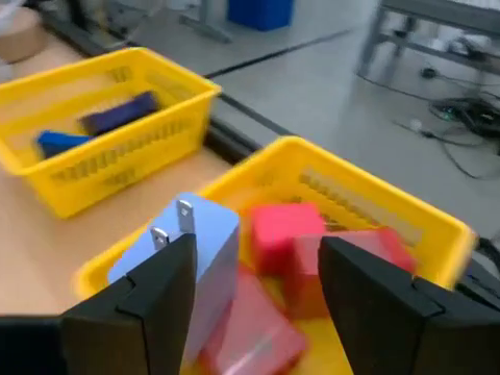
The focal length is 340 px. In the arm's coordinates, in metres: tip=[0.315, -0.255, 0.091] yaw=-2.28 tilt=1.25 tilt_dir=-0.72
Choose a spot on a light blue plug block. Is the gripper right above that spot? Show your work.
Light blue plug block: pixel (218, 230)
Going straight down, the gripper lands at: (242, 344)
Gap right in the picture ≈ -0.012 m
Gap up in the picture ≈ 0.016 m
Picture right, in the arm's axes = (cos(yaw), sin(yaw)) = (cos(-2.28), sin(-2.28)) = (-0.651, -0.759)
Picture up, in the arm's axes = (-sin(yaw), cos(yaw)) = (0.759, -0.651)
Move = gap right × picture right + gap up × picture up = -0.012 × (-0.651, -0.759) + 0.016 × (0.759, -0.651) = (0.020, -0.001) m
Target = tip + move = (0.315, -0.255) + (0.020, -0.001) = (0.335, -0.256) m
Distance to move = √(0.020² + (-0.001)²) = 0.02002 m
Lined up (within 0.02 m)? 0.02002 ≥ 0.02, so no
